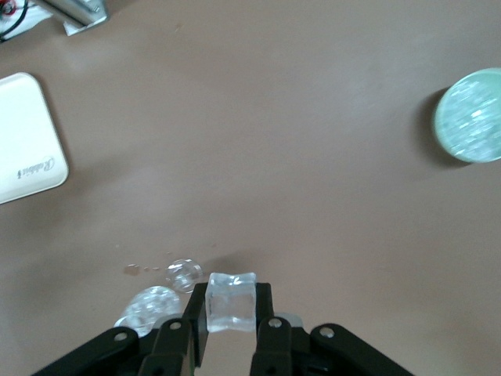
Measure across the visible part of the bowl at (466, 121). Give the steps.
Physical size: about 12.9 cm
Opposite edges: (467, 76), (467, 161)
Size in pixels = 161 - 76 = 85 px
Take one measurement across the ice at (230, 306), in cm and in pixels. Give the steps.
Physical size: about 2.6 cm
Opposite edges: (230, 275), (230, 329)
Size in pixels = 329 - 275 = 54 px
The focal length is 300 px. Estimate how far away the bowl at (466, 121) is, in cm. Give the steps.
Depth = focal length * physical size / size in pixels = 300 * 12.9 / 85 = 45.5 cm
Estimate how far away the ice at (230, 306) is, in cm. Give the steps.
Depth = focal length * physical size / size in pixels = 300 * 2.6 / 54 = 14.4 cm
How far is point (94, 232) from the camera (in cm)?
60.6
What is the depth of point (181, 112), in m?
0.552
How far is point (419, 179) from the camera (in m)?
0.521
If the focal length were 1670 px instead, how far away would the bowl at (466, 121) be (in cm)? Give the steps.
Depth = focal length * physical size / size in pixels = 1670 * 12.9 / 85 = 253.4 cm
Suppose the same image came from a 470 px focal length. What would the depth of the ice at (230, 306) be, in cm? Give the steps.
Depth = focal length * physical size / size in pixels = 470 * 2.6 / 54 = 22.6 cm
